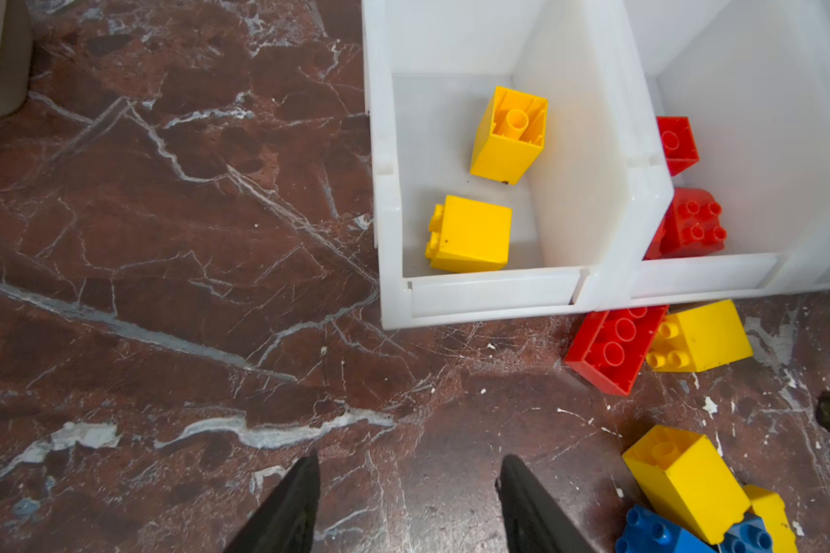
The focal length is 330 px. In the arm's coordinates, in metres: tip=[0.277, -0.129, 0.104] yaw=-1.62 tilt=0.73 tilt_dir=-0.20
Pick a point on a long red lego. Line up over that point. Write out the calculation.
Long red lego: pixel (606, 355)
Where the gripper would land: (387, 426)
Error right in the image ≈ 0.128 m
Error up in the image ≈ 0.036 m
Image right, in the arm's axes = (cos(yaw), sin(yaw)) = (cos(-1.62), sin(-1.62)) = (-0.049, -0.999)
Image up, in the arm's axes = (-sin(yaw), cos(yaw)) = (0.999, -0.049)
Move = error right * image right + error up * image up = 0.128 * (-0.049, -0.999) + 0.036 * (0.999, -0.049) = (0.030, -0.130) m
Target = tip + move = (0.277, -0.129) + (0.030, -0.130) = (0.307, -0.259) m
Distance to move = sqrt(0.030^2 + (-0.130)^2) = 0.133 m
Already lined up (within 0.02 m)? 0.133 >= 0.02, so no
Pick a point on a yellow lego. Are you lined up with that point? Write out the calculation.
Yellow lego: pixel (512, 127)
Where the gripper would land: (387, 426)
Error right in the image ≈ 0.067 m
Error up in the image ≈ 0.153 m
Image right, in the arm's axes = (cos(yaw), sin(yaw)) = (cos(-1.62), sin(-1.62)) = (-0.049, -0.999)
Image up, in the arm's axes = (-sin(yaw), cos(yaw)) = (0.999, -0.049)
Move = error right * image right + error up * image up = 0.067 * (-0.049, -0.999) + 0.153 * (0.999, -0.049) = (0.150, -0.074) m
Target = tip + move = (0.277, -0.129) + (0.150, -0.074) = (0.427, -0.203) m
Distance to move = sqrt(0.150^2 + (-0.074)^2) = 0.167 m
Lined up (within 0.02 m)? 0.167 >= 0.02, so no
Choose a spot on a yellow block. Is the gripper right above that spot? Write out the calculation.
Yellow block: pixel (686, 480)
Where the gripper would land: (387, 426)
Error right in the image ≈ 0.151 m
Error up in the image ≈ -0.024 m
Image right, in the arm's axes = (cos(yaw), sin(yaw)) = (cos(-1.62), sin(-1.62)) = (-0.049, -0.999)
Image up, in the arm's axes = (-sin(yaw), cos(yaw)) = (0.999, -0.049)
Move = error right * image right + error up * image up = 0.151 * (-0.049, -0.999) + (-0.024) * (0.999, -0.049) = (-0.031, -0.150) m
Target = tip + move = (0.277, -0.129) + (-0.031, -0.150) = (0.246, -0.279) m
Distance to move = sqrt((-0.031)^2 + (-0.150)^2) = 0.153 m
Lined up (within 0.02 m)? 0.153 >= 0.02, so no
